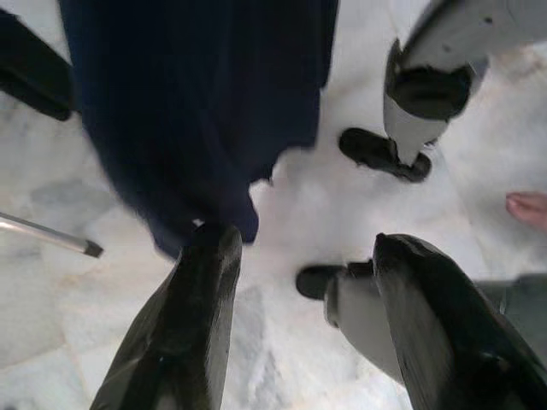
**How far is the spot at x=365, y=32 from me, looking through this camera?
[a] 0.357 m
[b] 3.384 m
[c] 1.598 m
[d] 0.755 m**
[d] 0.755 m

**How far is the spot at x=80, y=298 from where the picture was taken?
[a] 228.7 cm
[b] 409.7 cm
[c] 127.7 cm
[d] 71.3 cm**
[d] 71.3 cm

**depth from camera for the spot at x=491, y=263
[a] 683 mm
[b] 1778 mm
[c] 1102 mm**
[a] 683 mm

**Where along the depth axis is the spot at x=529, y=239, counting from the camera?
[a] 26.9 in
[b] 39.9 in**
[a] 26.9 in

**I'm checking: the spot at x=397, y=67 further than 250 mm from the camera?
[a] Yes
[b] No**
[a] Yes

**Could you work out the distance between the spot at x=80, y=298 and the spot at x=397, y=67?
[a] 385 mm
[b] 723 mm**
[b] 723 mm

